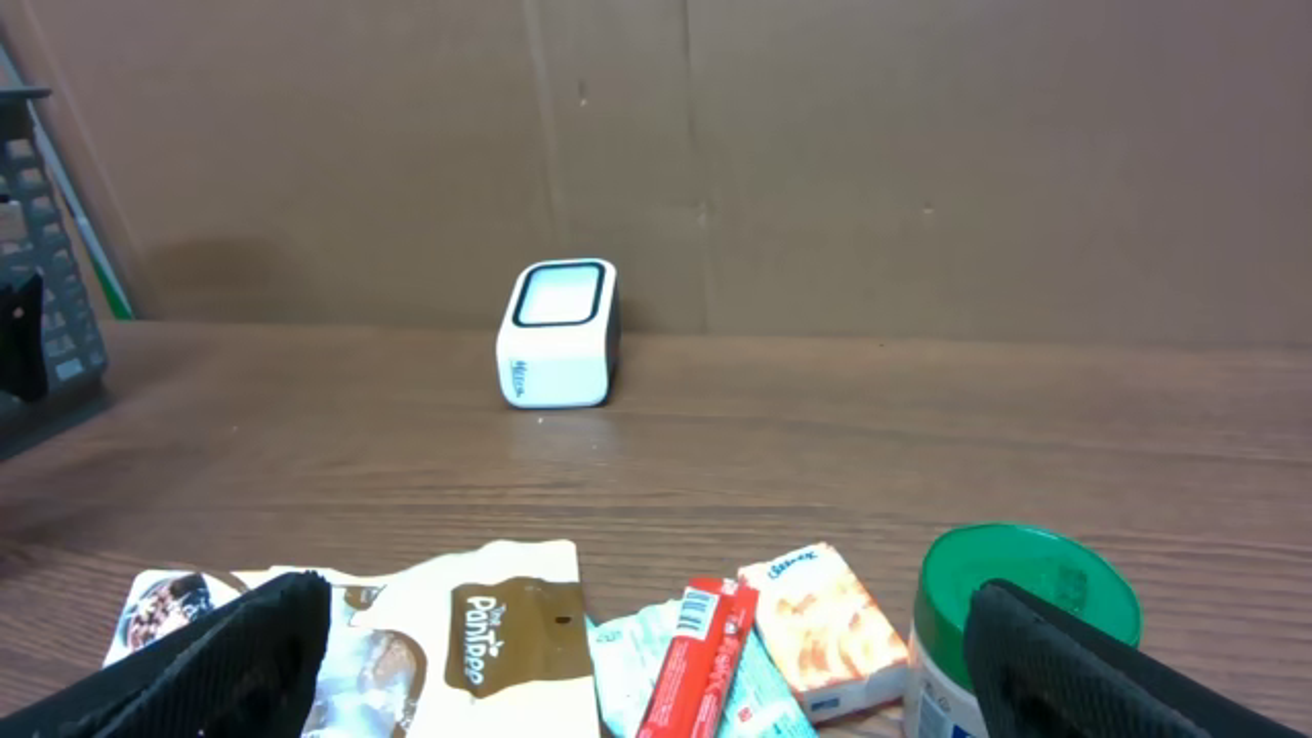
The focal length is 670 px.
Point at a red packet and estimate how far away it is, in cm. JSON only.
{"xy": [718, 607], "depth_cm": 29.4}
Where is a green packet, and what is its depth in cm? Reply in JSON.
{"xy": [626, 642], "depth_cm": 29.5}
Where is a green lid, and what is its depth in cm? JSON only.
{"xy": [1021, 554], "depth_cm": 23.1}
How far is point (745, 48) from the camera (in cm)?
53.6
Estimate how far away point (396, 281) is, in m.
0.753
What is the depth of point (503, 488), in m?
0.448
